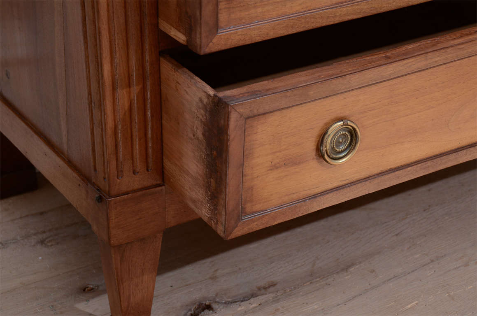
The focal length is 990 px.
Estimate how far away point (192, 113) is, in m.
1.16
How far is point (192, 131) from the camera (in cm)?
117.1
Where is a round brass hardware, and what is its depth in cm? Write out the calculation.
Pixel: (339, 142)
Edge pixels: (326, 161), (353, 122)
Size in the image = √((353 - 326)² + (161 - 122)²) = 47 px
Actual size ≈ 5.8 cm
Depth = focal length · actual size / size in the image = 990 · 5.8 / 47 = 122.2 cm
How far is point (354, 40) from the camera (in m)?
1.56
